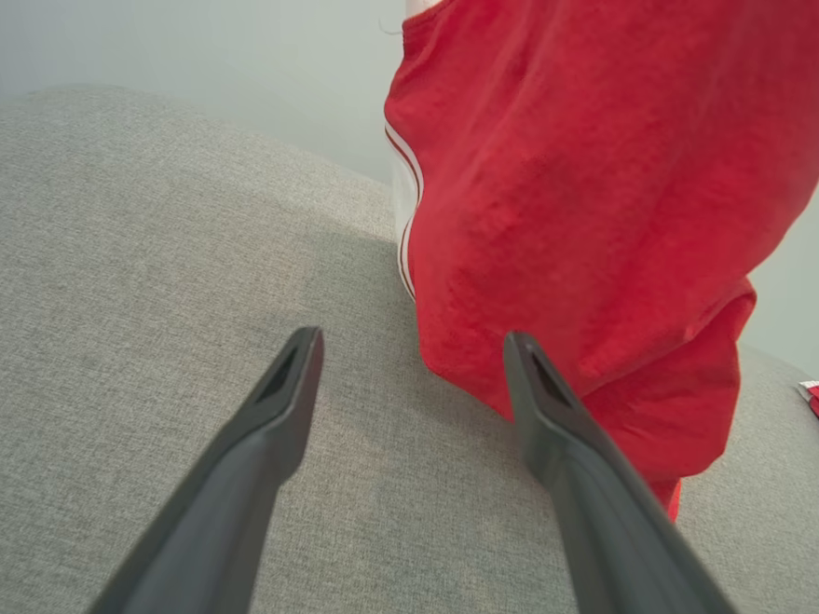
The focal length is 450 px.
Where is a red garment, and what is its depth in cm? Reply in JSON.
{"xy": [612, 127], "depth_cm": 15.7}
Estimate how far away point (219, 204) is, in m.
0.33
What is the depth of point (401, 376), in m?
0.28
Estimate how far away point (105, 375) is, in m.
0.21
